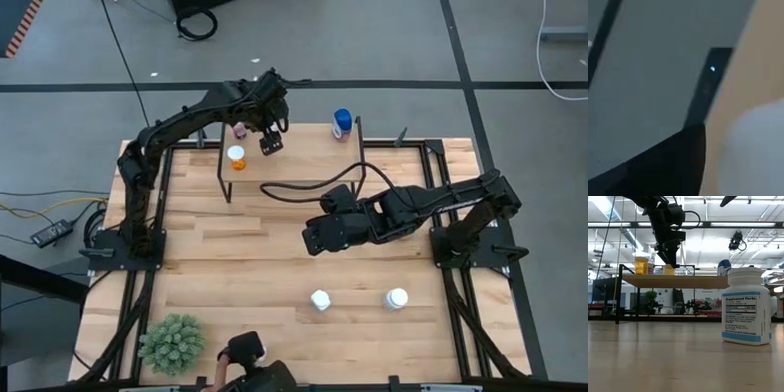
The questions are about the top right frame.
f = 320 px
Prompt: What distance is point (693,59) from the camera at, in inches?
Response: 48.3 in

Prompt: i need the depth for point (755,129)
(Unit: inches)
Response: 3.9 in

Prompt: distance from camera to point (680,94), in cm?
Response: 125.3 cm

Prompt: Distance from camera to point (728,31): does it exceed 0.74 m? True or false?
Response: true

